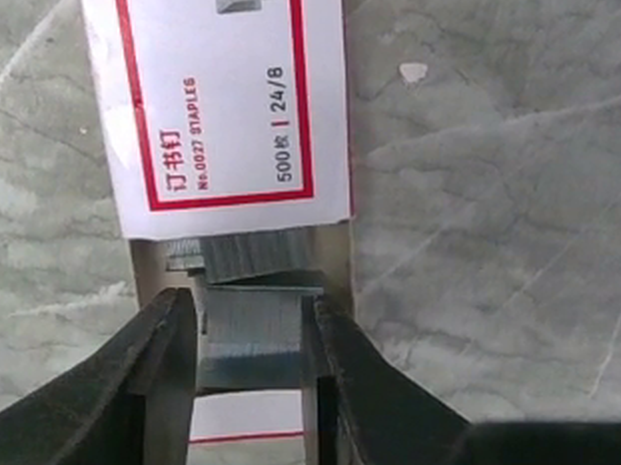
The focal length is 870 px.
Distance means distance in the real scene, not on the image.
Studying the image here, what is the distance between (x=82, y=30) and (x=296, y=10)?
1.45 inches

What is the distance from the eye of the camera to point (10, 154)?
14.7 cm

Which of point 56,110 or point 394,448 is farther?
point 56,110

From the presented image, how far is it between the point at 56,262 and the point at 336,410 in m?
0.083

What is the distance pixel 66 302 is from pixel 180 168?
1.68 inches

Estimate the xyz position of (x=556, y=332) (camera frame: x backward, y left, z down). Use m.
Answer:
(-0.174, -0.048, 0.020)

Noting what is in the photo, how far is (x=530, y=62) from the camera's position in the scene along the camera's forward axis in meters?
0.146

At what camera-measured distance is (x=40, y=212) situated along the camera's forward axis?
153mm

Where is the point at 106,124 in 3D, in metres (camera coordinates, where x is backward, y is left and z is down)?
(-0.134, 0.032, -0.017)

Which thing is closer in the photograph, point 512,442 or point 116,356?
point 512,442

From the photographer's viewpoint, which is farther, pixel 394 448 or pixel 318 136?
pixel 318 136

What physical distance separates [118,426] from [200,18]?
0.062 metres

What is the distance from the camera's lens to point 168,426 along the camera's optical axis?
0.406 ft

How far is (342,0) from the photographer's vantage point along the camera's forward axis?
0.454ft

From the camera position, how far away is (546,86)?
14.9cm

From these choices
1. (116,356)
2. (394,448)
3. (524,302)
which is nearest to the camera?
(394,448)

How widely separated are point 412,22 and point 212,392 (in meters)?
0.078

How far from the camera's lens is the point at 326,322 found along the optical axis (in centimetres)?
12.3

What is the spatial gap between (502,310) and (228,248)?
2.19 inches

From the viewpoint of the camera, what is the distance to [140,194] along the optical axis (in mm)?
140

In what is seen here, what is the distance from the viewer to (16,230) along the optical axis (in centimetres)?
15.4

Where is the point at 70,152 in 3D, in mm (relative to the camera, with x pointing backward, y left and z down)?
(-148, 41, -14)

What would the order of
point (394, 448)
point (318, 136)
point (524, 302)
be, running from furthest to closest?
point (524, 302) > point (318, 136) > point (394, 448)
